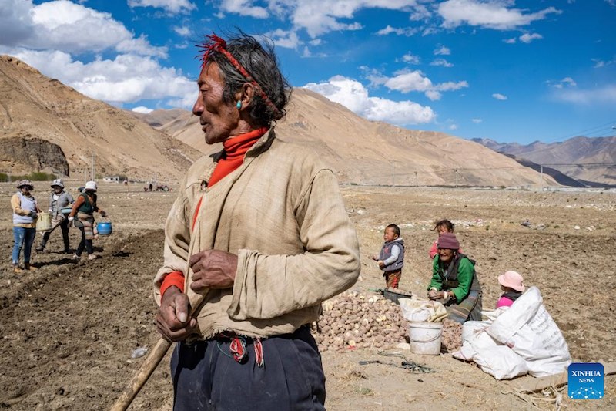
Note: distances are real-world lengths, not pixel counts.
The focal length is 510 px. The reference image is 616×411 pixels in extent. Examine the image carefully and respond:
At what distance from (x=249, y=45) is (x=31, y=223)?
29.1 feet

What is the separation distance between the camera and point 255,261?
1.51 metres

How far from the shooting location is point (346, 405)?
4312 mm

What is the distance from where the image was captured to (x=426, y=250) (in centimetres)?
1397

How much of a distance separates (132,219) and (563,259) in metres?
14.4

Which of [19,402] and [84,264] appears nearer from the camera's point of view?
[19,402]

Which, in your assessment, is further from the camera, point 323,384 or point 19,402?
point 19,402

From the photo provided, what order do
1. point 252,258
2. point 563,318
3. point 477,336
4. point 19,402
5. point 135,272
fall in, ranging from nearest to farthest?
point 252,258 → point 19,402 → point 477,336 → point 563,318 → point 135,272

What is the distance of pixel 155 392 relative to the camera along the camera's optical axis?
476 cm

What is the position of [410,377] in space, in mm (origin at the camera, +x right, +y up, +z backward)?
(980, -1649, -4934)

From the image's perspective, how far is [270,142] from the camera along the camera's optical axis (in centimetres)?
167

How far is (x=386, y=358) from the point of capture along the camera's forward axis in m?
5.59

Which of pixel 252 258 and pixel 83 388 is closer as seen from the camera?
pixel 252 258

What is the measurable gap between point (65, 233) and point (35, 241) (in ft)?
6.16

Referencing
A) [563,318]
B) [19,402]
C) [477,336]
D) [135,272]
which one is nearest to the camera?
[19,402]

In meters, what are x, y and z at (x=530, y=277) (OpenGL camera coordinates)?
(4.64, -1.51, -10.69)

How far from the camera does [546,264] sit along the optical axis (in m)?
11.9

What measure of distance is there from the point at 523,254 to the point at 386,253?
264 inches

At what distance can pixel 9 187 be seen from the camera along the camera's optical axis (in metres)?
33.9

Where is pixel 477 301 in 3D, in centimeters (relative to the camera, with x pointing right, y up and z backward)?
(219, -123, -661)

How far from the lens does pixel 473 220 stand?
20.0 metres

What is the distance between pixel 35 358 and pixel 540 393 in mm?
5087

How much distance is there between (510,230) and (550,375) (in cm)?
1362
